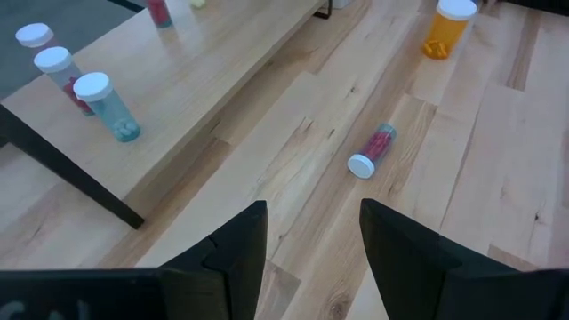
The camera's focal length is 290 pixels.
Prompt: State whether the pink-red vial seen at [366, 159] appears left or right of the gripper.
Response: Right.

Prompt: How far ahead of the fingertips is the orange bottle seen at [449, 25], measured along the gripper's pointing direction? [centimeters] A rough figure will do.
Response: 30 cm.

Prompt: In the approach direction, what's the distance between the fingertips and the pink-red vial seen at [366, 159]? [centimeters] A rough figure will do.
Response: 17 cm.

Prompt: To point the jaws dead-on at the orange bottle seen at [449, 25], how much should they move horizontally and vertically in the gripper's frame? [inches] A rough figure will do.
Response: Right: 8 in / up: 4 in.

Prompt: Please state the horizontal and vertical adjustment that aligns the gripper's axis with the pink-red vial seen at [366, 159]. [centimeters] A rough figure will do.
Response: Right: 7 cm / down: 4 cm.

